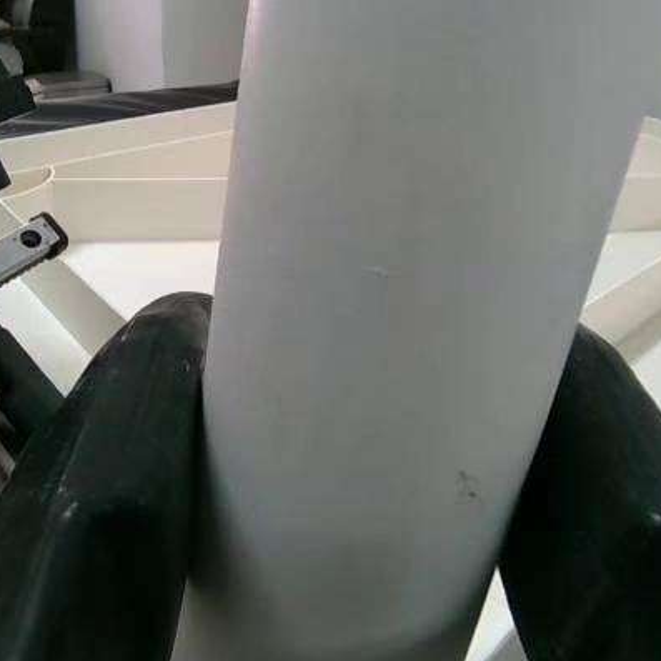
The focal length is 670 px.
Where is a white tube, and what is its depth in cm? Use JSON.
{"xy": [460, 24], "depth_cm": 5.2}
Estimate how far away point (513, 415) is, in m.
0.060
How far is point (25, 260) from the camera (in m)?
0.195
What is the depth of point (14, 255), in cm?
19.2
